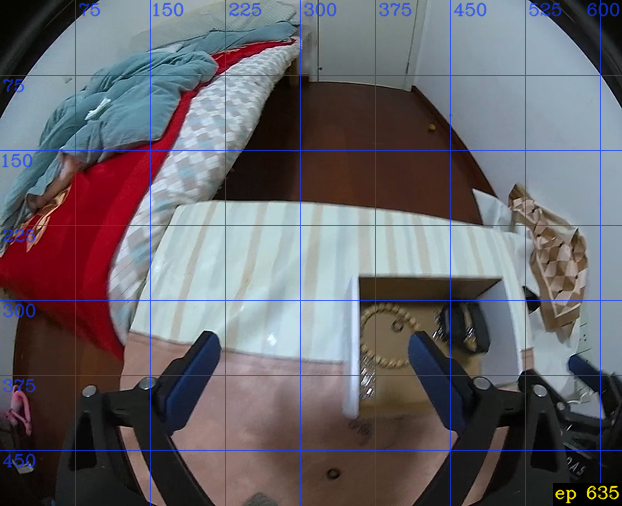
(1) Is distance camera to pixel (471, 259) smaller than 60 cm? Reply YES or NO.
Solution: YES
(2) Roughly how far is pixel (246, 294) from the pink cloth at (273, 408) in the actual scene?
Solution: 12.8 cm
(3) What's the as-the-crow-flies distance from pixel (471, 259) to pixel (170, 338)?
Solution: 40.8 cm
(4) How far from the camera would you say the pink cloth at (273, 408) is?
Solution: 20.4 cm
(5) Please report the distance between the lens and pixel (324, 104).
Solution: 137.4 cm
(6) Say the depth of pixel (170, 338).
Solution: 23.4 cm
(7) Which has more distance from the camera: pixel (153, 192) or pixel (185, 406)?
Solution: pixel (153, 192)
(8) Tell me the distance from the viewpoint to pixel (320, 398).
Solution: 21.1 cm
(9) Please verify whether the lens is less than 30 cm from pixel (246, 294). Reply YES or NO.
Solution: YES
